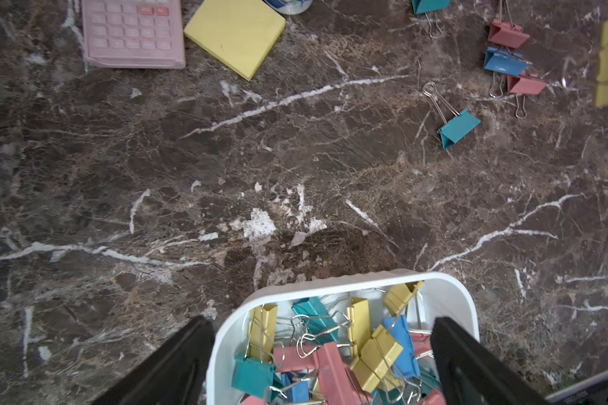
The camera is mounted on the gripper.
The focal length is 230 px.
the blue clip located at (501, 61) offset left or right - Right: 9.5 in
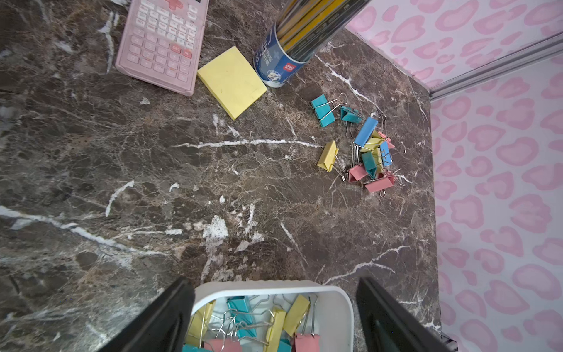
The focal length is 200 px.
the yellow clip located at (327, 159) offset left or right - Right: 3.7 in
